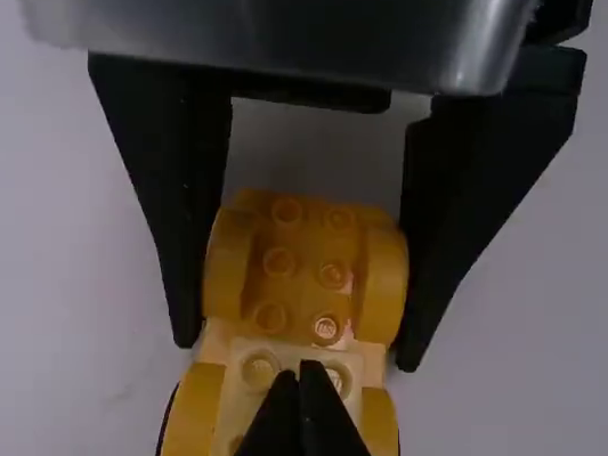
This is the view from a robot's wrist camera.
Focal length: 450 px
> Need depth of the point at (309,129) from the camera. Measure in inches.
approximately 6.7 in
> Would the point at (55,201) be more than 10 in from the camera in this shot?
no
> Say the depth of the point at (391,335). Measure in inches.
approximately 4.5 in
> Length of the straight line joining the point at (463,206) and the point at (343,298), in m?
approximately 0.038 m
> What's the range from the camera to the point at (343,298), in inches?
approximately 4.6 in
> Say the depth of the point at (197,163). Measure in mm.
approximately 106 mm
